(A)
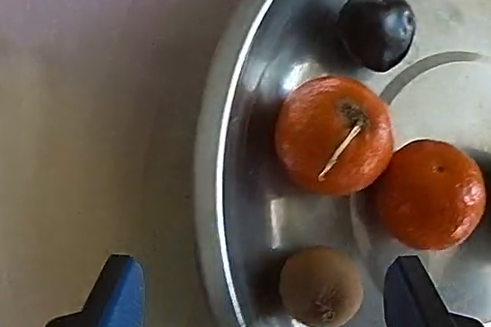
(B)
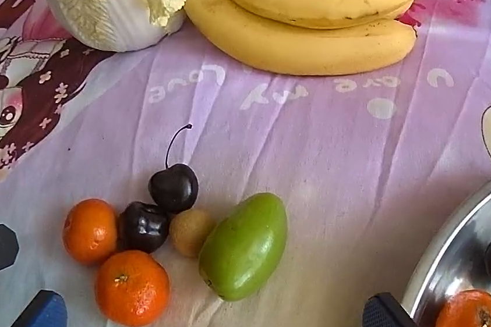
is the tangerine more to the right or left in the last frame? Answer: right
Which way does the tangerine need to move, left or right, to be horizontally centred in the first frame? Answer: left
